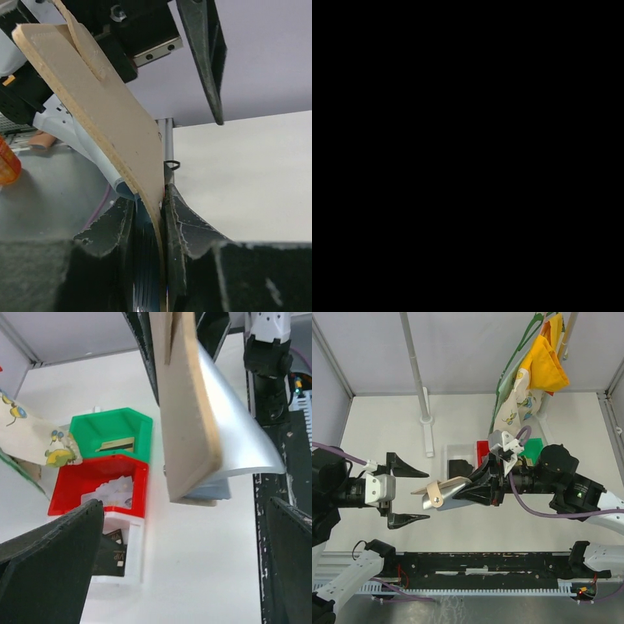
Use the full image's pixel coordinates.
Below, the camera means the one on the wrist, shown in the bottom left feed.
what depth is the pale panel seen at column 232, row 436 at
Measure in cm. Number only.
10.4
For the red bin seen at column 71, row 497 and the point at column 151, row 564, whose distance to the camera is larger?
red bin seen at column 71, row 497
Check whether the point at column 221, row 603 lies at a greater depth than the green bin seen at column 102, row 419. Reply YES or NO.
NO
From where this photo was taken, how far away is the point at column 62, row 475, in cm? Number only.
60.4
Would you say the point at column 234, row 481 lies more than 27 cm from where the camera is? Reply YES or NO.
YES
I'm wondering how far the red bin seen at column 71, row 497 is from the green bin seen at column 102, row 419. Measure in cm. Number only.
18.9
